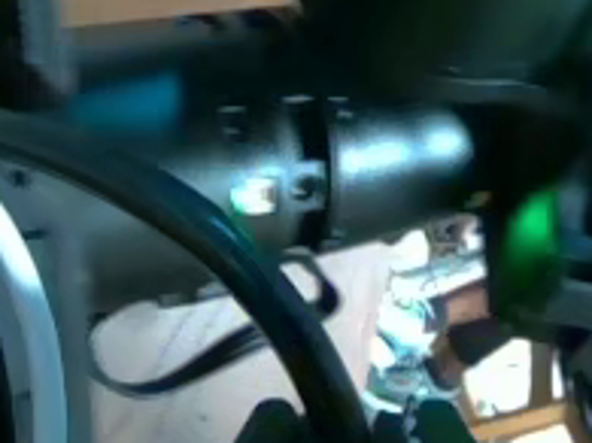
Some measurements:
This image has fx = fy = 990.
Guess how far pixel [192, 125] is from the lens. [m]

0.182 metres

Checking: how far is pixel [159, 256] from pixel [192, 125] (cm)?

2.4 centimetres

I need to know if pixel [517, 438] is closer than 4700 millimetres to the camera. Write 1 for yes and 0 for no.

1

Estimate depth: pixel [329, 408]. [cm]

9.0 centimetres

